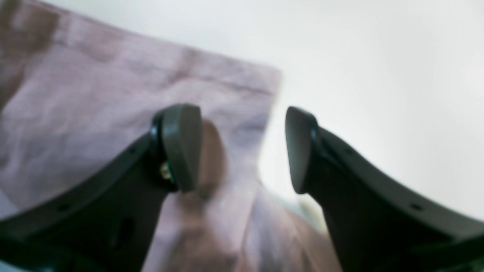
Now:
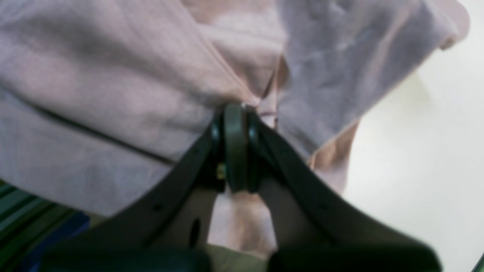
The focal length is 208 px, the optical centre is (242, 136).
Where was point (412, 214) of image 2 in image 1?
out of view
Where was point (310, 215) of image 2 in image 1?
on the gripper
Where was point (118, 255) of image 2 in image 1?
on the gripper
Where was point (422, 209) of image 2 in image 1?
out of view
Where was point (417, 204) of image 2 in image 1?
out of view
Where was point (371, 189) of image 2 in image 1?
out of view
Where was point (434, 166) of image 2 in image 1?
out of view
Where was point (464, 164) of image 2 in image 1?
out of view
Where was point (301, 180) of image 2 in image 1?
on the gripper
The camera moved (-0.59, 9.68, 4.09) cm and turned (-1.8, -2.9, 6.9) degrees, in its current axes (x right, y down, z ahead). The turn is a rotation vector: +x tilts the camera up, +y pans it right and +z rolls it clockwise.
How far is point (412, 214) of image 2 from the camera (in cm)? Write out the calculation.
Same point in image 1: out of view, so can't triangulate
Estimated depth ≈ 13.3 cm
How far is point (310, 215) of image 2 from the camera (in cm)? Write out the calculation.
Same point in image 1: it moves with the camera, so can't triangulate
Estimated depth ≈ 5.7 cm
